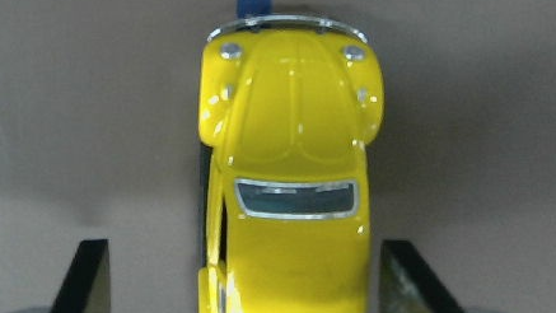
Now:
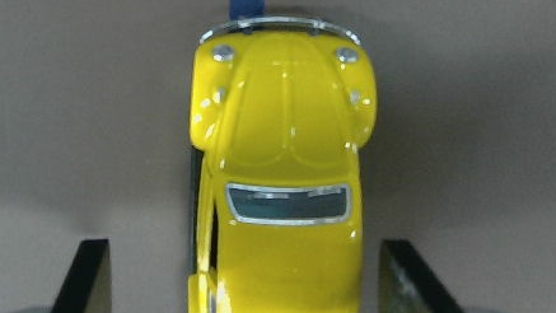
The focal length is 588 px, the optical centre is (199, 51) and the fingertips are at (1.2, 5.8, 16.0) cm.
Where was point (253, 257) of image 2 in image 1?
[262, 251]
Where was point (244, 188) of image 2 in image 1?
[253, 184]
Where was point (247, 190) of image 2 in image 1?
[255, 185]
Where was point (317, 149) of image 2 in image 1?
[324, 145]
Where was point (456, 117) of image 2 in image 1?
[462, 115]
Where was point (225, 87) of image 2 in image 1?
[233, 84]
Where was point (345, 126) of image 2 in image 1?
[352, 123]
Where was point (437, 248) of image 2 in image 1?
[443, 245]
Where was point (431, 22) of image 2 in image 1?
[438, 20]
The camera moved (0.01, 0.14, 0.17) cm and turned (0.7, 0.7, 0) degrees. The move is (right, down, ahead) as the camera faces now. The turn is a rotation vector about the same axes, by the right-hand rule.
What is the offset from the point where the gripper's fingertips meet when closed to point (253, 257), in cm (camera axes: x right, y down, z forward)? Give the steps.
In image 1: (262, 251)
Lens distortion: small
Without the rotation = (262, 251) rotated by (-0.7, -0.7, 0) degrees = (255, 259)
Parallax in x = 255 − 253 = 2 px, too small to triangulate
Depth by eye ≈ 13.8 cm
Right of the camera = (x − centre x) × depth ÷ focal length = (253 − 199) × 13.8 ÷ 588 = 1.3 cm
Down from the camera = (y − centre y) × depth ÷ focal length = (257 − 51) × 13.8 ÷ 588 = 4.8 cm
From the fingertips = (right, down, depth) − fingertips = (1.3, 4.8, 13.8) − (1.2, 5.8, 16.0) = (0.1, -1.0, -2.2) cm
Would the fingertips close on that exact spot? maybe
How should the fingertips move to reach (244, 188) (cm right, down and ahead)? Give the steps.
In image 1: (253, 184)
Lens distortion: small
Without the rotation = (253, 184) rotated by (-0.7, -0.7, 0) degrees = (246, 191)
Parallax in y = 191 − 188 = 3 px, too small to triangulate
Depth by eye ≈ 14.2 cm
Right of the camera = (x − centre x) × depth ÷ focal length = (244 − 199) × 14.2 ÷ 588 = 1.1 cm
Down from the camera = (y − centre y) × depth ÷ focal length = (188 − 51) × 14.2 ÷ 588 = 3.3 cm
From the fingertips = (right, down, depth) − fingertips = (1.1, 3.3, 14.2) − (1.2, 5.8, 16.0) = (-0.1, -2.5, -1.8) cm
Would the fingertips close on that exact spot? no
